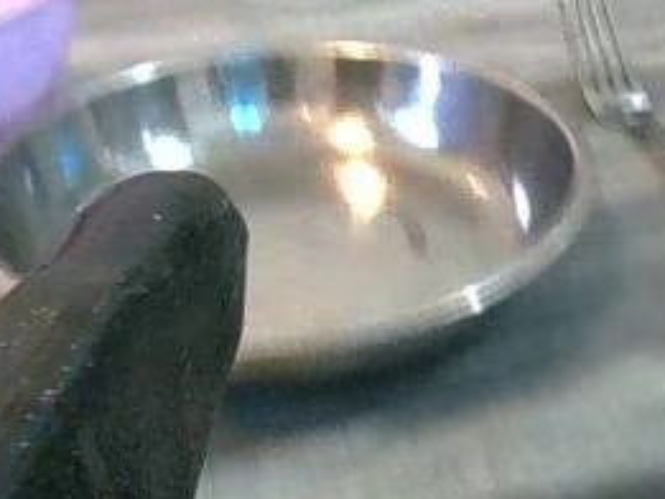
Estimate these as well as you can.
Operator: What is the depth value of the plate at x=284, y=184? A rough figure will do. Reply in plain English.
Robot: The depth of the plate at x=284, y=184 is 31 cm.
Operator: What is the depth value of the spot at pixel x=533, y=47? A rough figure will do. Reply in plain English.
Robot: The depth of the spot at pixel x=533, y=47 is 41 cm.
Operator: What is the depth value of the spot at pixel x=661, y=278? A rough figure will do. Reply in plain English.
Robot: The depth of the spot at pixel x=661, y=278 is 27 cm.
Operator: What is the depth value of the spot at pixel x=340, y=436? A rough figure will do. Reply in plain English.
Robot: The depth of the spot at pixel x=340, y=436 is 23 cm.
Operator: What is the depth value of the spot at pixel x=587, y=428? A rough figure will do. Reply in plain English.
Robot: The depth of the spot at pixel x=587, y=428 is 22 cm.
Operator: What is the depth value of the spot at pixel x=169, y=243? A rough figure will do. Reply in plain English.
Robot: The depth of the spot at pixel x=169, y=243 is 9 cm.
